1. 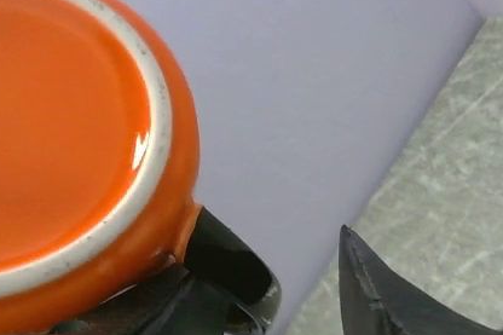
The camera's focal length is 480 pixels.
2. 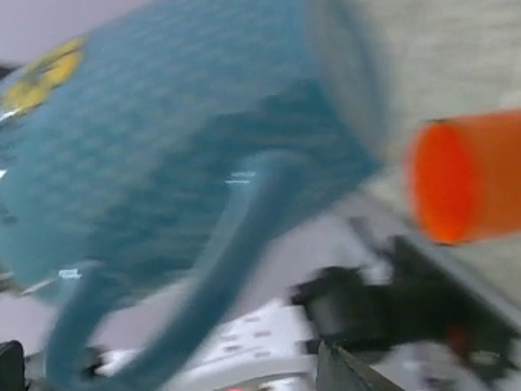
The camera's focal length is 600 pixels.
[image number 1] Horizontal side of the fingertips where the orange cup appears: left
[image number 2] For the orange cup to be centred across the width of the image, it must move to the left.
